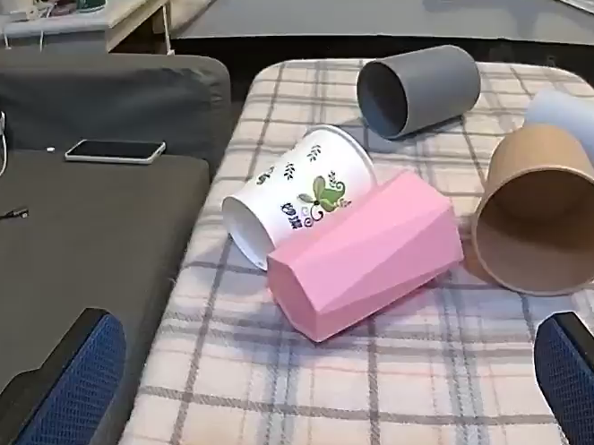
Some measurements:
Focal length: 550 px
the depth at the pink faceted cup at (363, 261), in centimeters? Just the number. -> 27.4
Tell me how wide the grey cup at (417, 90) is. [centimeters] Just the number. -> 7.0
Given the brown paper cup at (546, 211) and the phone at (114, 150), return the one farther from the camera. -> phone
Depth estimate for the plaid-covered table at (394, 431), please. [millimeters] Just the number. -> 236
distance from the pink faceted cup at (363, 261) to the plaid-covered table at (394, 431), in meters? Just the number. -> 0.086
